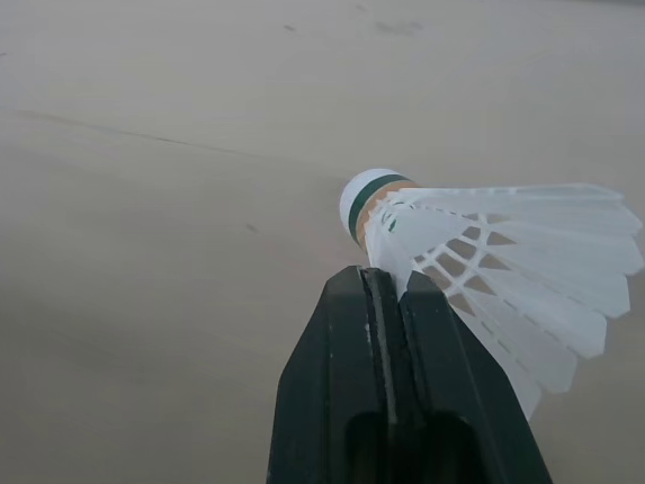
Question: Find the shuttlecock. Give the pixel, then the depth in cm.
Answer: <505, 259>, 12.5 centimetres

